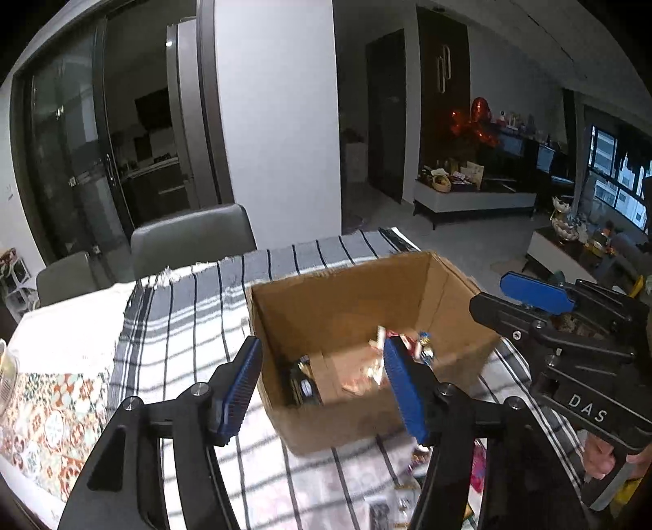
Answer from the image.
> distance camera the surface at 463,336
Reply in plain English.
The camera is separated from the surface at 463,336 by 0.27 m.
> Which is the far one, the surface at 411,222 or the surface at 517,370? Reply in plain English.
Given the surface at 411,222 and the surface at 517,370, the farther one from the lens is the surface at 411,222.
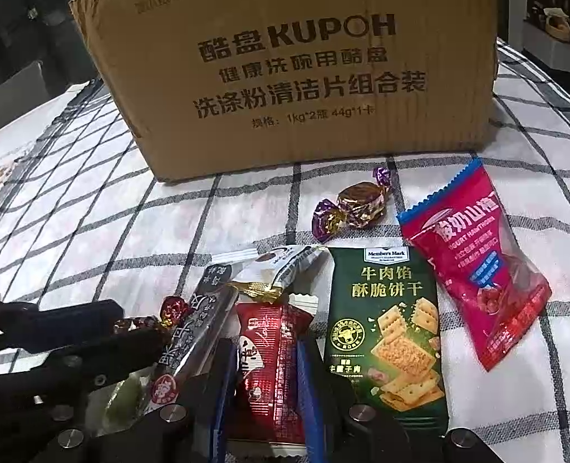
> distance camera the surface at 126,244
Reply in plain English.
The camera is separated from the surface at 126,244 by 0.21 m.
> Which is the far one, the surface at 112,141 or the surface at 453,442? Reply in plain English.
Given the surface at 112,141 and the surface at 453,442, the farther one from the lens is the surface at 112,141.
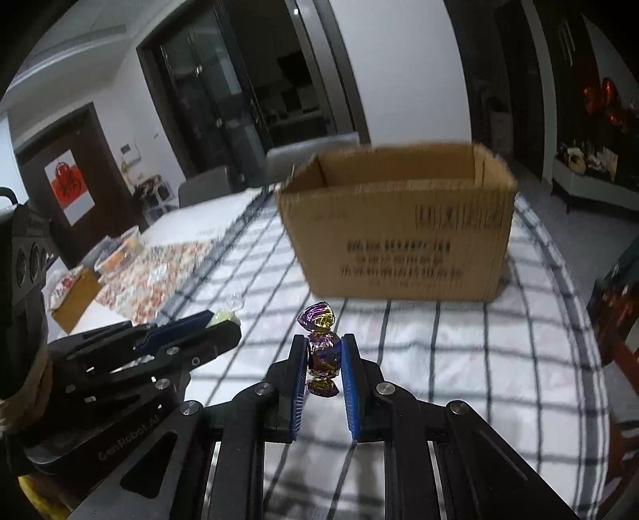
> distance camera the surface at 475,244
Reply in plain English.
The camera is separated from the surface at 475,244 by 0.20 m.
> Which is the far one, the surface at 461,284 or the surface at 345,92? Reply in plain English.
Given the surface at 461,284 and the surface at 345,92, the farther one from the lens is the surface at 345,92.
